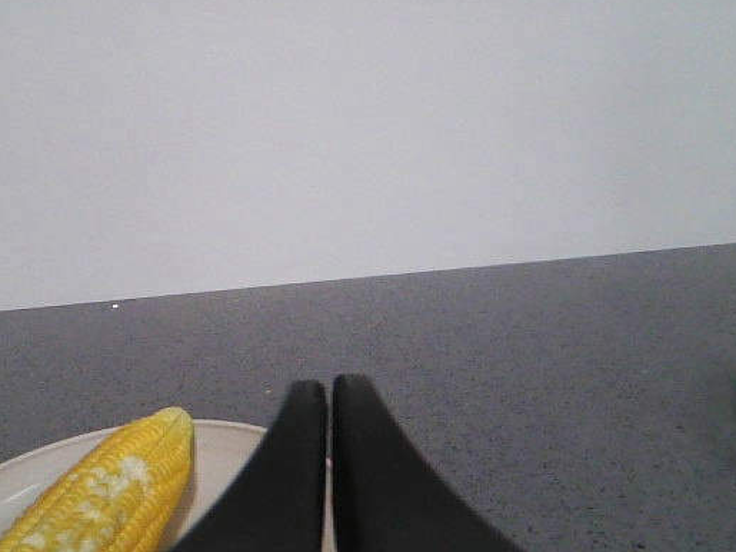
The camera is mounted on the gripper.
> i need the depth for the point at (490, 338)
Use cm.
50
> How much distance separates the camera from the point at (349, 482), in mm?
90
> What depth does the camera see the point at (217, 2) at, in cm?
57
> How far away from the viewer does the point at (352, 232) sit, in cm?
66
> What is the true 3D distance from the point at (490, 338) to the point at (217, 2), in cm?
35
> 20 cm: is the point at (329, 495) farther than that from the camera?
no
